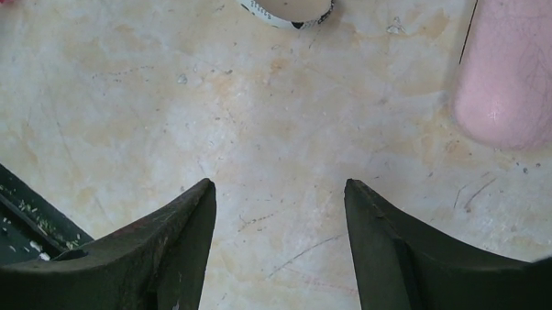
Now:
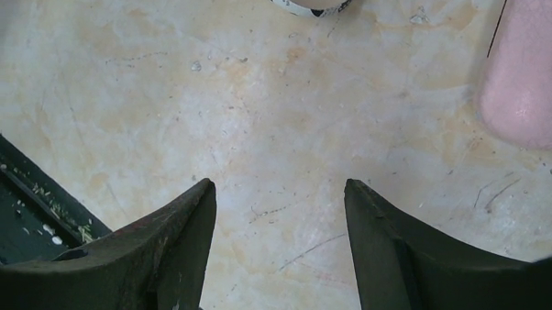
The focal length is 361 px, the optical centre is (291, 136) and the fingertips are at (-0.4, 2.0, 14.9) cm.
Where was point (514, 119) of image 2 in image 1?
[487, 121]
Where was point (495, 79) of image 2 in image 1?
[467, 84]
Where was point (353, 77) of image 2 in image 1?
[335, 86]
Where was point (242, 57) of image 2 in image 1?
[227, 69]
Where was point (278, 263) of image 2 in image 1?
[267, 270]
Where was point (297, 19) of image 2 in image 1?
[279, 32]
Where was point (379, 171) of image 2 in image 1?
[362, 175]
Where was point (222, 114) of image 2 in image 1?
[209, 125]
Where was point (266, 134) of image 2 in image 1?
[253, 143]
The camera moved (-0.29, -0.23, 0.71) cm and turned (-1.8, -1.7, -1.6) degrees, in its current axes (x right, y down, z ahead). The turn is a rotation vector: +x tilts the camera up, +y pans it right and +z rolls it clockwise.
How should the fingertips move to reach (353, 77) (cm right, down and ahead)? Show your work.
In image 1: (335, 86)
Lens distortion: small
Without the rotation = (335, 86) rotated by (1.8, 1.7, 1.6) degrees = (348, 76)
Disparity in x = 348 - 353 = -5 px, too small to triangulate
Depth by eye ≈ 24.7 cm
Right of the camera = (x - centre x) * depth / focal length = (353 - 291) * 24.7 / 361 = 4.2 cm
Down from the camera = (y - centre y) * depth / focal length = (77 - 136) * 24.7 / 361 = -4.0 cm
Offset = (right, down, depth) - fingertips = (4.2, -4.0, 24.7) - (-0.4, 2.0, 14.9) = (4.6, -6.0, 9.8) cm
Between the fingers? no
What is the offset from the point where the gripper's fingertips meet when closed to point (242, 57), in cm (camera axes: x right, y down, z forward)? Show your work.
In image 1: (227, 69)
Lens distortion: small
Without the rotation = (227, 69) rotated by (1.8, 1.7, 1.6) degrees = (240, 56)
Disparity in x = 240 - 242 = -2 px, too small to triangulate
Depth by eye ≈ 27.7 cm
Right of the camera = (x - centre x) * depth / focal length = (242 - 291) * 27.7 / 361 = -3.8 cm
Down from the camera = (y - centre y) * depth / focal length = (57 - 136) * 27.7 / 361 = -6.1 cm
Offset = (right, down, depth) - fingertips = (-3.8, -6.1, 27.7) - (-0.4, 2.0, 14.9) = (-3.4, -8.1, 12.8) cm
Between the fingers? no
